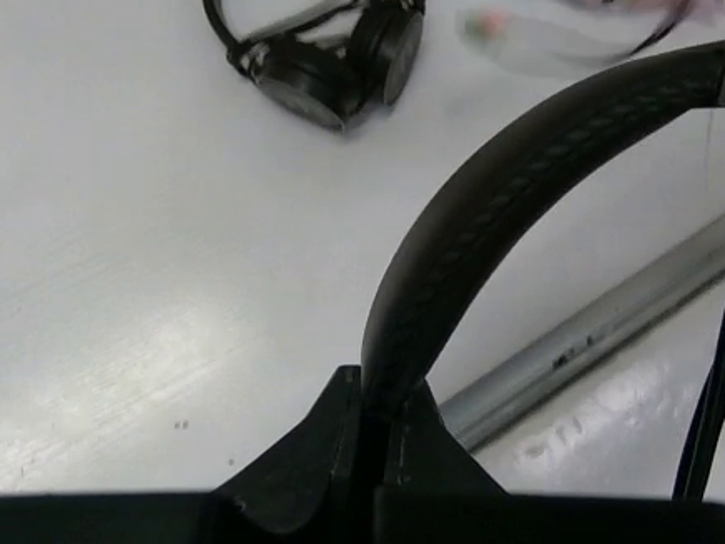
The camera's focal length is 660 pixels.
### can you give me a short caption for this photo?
Black headphones and a grey metal bar on a shiny white surface, seen from a gripper's camera.

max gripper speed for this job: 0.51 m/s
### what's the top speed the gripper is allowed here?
0.51 m/s

### Estimate the camera's range to pixel <100, 306>. Use centimeters.
43.7 centimeters

### distance pixel <246, 240> and the wide black headband at <546, 140>
Use centimeters.
37.4 centimeters

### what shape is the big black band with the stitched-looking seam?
a curved arc

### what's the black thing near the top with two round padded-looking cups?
It looks like a pair of headphones.

### What is the depth value of the metal rail at <611, 325>? Use centimeters.
49.2 centimeters

### Does the wide black headband at <546, 140> lie beyond 20 centimeters of the camera? Return a boolean.
False

